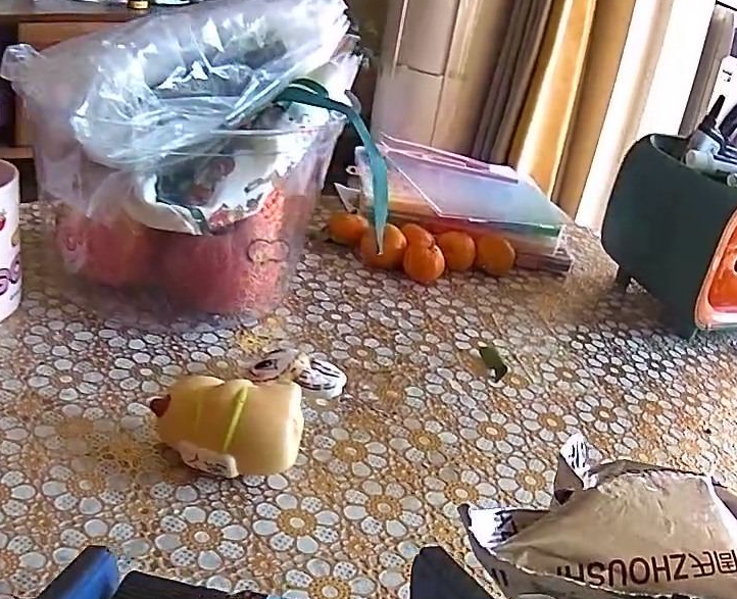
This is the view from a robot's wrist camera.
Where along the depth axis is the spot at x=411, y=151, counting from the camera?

72.4 cm

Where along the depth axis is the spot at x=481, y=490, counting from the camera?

40.7 cm

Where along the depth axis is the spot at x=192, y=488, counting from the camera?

36.4 cm

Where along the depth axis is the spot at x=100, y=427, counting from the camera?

38.8 cm

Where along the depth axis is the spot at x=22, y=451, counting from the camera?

35.8 cm

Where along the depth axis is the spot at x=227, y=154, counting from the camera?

47.1 cm

